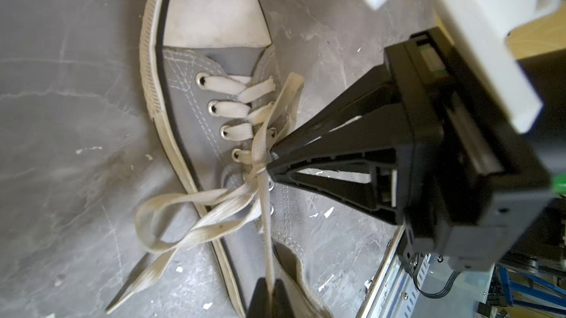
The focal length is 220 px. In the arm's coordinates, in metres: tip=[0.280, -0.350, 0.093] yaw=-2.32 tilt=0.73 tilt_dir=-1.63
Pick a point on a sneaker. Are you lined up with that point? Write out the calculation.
Sneaker: pixel (222, 107)
Spot straight below the gripper: (213, 245)
Offset right in the picture: about 0.001 m
Offset up in the picture: about 0.083 m
Picture right, in the arm's axes = (cos(yaw), sin(yaw)) = (cos(-2.32), sin(-2.32)) = (-0.681, -0.732)
Picture up, in the arm's axes = (-sin(yaw), cos(yaw)) = (0.732, -0.681)
Move = offset right * picture right + offset up * picture up = 0.001 * (-0.681, -0.732) + 0.083 * (0.732, -0.681) = (0.060, -0.057) m
Goal = tip + move = (0.280, -0.350) + (0.060, -0.057) = (0.340, -0.407) m
Length of the move = sqrt(0.060^2 + (-0.057)^2) = 0.083 m
Lined up (within 0.02 m)? 0.083 >= 0.02, so no
